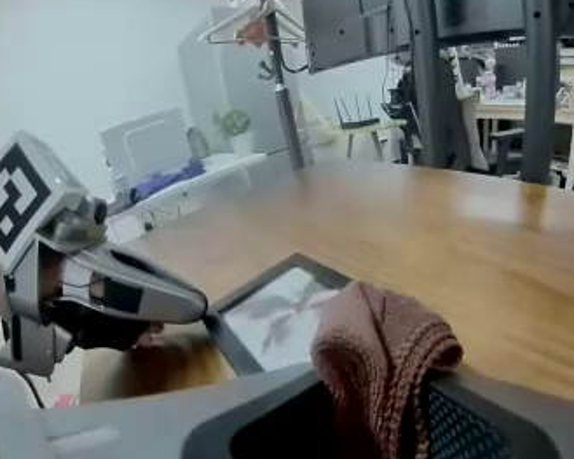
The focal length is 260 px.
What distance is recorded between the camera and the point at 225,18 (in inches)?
48.63

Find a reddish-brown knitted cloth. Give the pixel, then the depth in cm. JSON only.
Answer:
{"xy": [382, 379], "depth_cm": 8.1}

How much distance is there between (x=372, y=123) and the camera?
68.86 inches

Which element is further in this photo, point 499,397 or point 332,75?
point 332,75

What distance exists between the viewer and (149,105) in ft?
5.749

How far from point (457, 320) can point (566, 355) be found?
76mm

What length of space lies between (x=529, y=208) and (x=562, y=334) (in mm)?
206

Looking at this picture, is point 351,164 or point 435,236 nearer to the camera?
point 435,236

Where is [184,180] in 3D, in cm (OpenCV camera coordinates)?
(-35.3, -16.3, 92.5)

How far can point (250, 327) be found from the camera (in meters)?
0.209

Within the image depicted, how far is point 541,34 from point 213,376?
54.8cm

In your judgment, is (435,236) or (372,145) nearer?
(435,236)

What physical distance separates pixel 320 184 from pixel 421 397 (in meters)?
0.481

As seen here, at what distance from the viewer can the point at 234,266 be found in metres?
0.324

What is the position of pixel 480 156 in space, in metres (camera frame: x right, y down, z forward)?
(0.922, -0.382, 1.034)

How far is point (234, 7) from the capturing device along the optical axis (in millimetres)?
1242

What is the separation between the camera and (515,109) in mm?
1299

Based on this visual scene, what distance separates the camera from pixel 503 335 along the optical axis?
0.402 feet
